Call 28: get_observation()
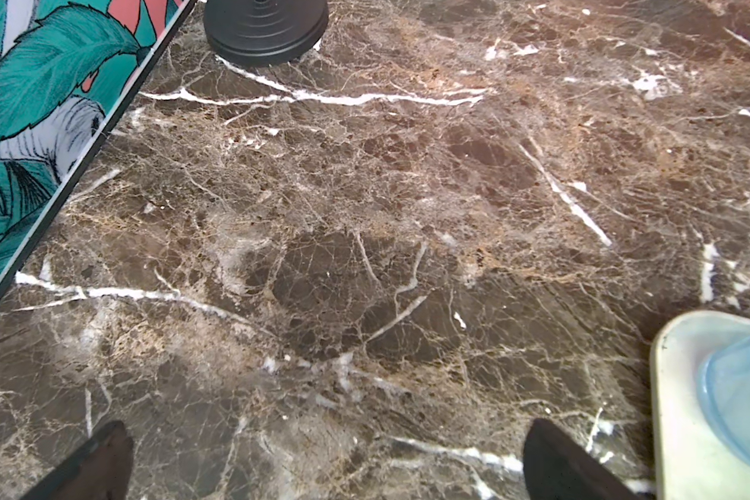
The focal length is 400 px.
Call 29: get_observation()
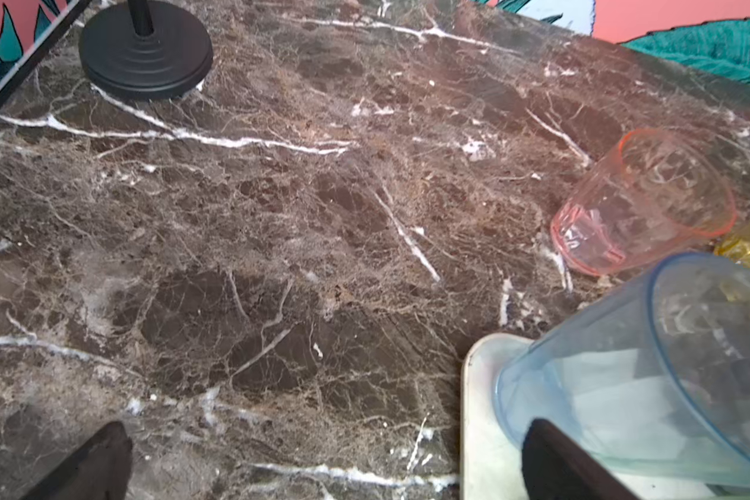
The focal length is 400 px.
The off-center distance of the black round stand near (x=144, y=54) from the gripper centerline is 149 mm left.
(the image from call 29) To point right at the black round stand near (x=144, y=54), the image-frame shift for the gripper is up.
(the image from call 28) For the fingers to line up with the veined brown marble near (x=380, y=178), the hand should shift 45 mm right.
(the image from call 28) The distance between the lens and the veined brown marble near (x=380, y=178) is 287 mm.
